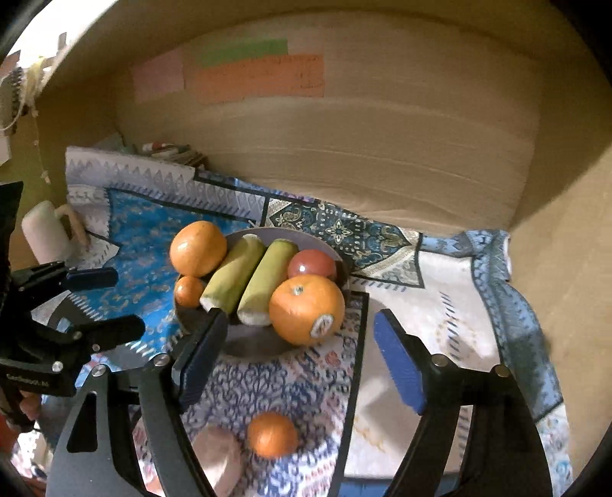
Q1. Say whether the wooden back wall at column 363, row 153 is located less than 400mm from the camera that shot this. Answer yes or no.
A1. yes

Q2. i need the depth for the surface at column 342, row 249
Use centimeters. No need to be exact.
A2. about 34cm

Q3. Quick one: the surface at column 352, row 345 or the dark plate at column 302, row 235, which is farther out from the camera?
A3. the dark plate at column 302, row 235

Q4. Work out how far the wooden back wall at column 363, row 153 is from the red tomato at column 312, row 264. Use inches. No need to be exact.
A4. about 7in

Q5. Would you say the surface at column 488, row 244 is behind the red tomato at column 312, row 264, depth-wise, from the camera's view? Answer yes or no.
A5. yes

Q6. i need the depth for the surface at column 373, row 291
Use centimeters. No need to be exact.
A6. about 26cm

